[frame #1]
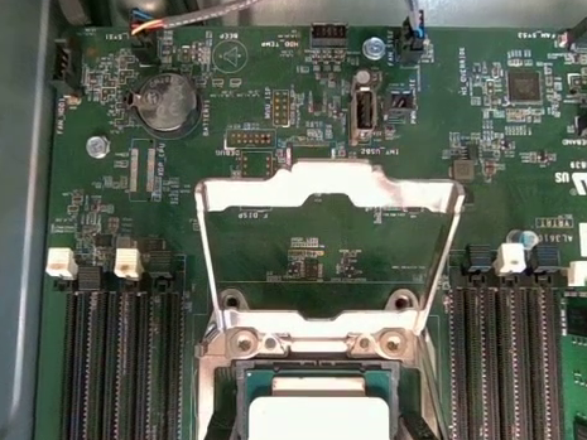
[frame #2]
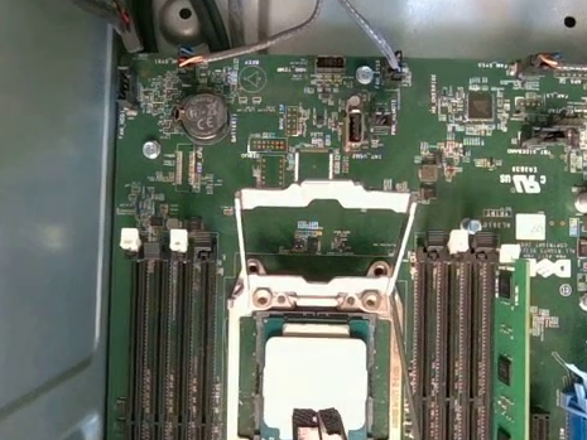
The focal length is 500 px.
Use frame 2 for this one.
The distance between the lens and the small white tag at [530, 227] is 0.22 m.
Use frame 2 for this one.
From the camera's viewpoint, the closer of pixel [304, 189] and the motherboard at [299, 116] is pixel [304, 189].
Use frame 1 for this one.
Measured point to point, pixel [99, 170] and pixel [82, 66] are 0.04 m apart.
